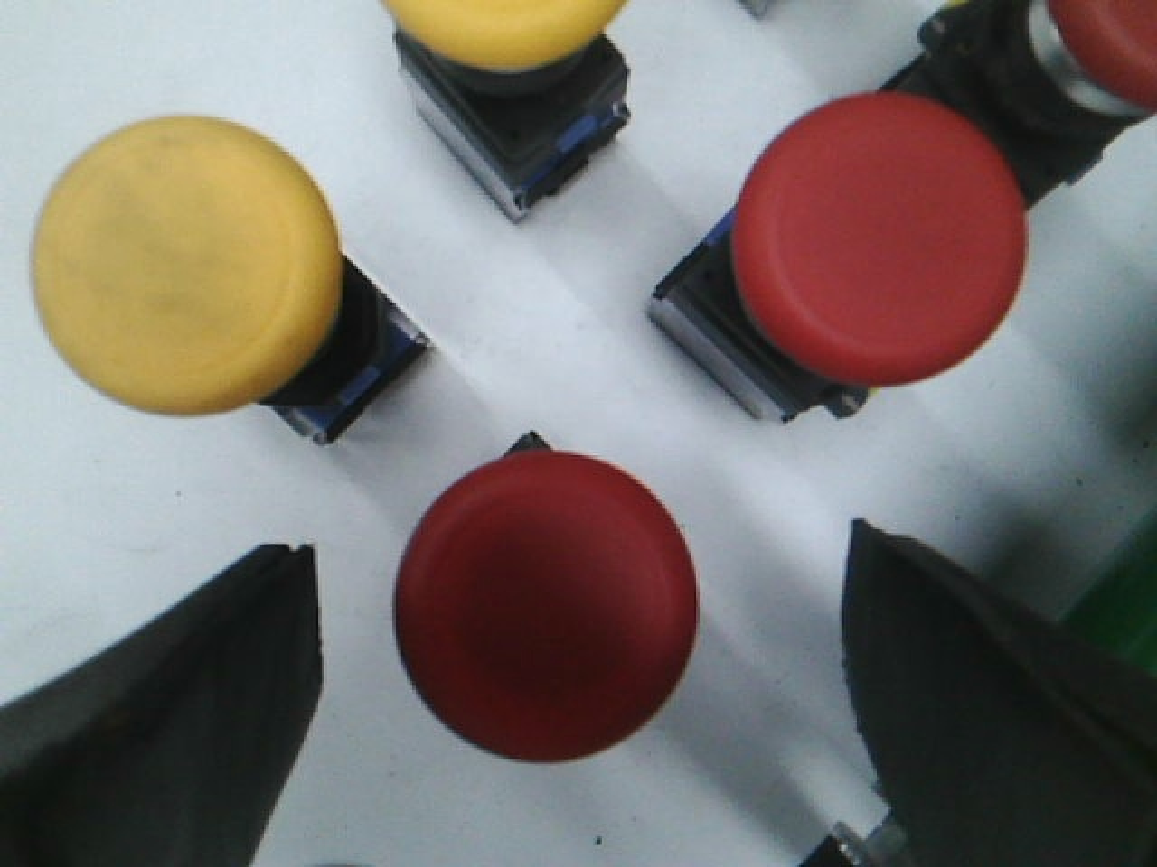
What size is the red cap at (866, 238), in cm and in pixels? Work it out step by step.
Actual span ≈ 3.7 cm
Opposite edges: (733, 238), (1025, 238)
Apparent span = 1025 - 733 = 292 px
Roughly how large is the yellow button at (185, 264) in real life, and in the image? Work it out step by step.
Actual span ≈ 3.7 cm
Opposite edges: (33, 264), (340, 264)
Apparent span = 340 - 33 = 307 px
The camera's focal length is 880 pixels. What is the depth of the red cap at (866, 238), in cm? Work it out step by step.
Distance from the camera = focal length · actual span / apparent span = 880 · 3.7 / 292 = 11.2 cm
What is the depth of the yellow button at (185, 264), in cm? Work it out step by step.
Distance from the camera = focal length · actual span / apparent span = 880 · 3.7 / 307 = 10.6 cm
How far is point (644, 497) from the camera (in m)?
0.113
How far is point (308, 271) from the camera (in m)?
0.112
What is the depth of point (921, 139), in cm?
11.5
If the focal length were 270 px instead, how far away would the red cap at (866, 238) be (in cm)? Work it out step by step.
Distance from the camera = focal length · actual span / apparent span = 270 · 3.7 / 292 = 3.4 cm
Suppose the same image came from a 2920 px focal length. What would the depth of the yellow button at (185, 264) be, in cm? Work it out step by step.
Distance from the camera = focal length · actual span / apparent span = 2920 · 3.7 / 307 = 35.2 cm
